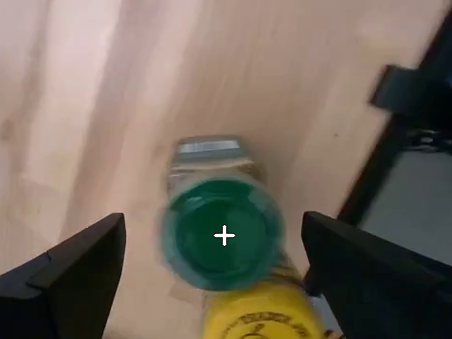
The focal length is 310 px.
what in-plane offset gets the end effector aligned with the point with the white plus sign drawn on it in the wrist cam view 0.2 inches right and 0.1 inches down.
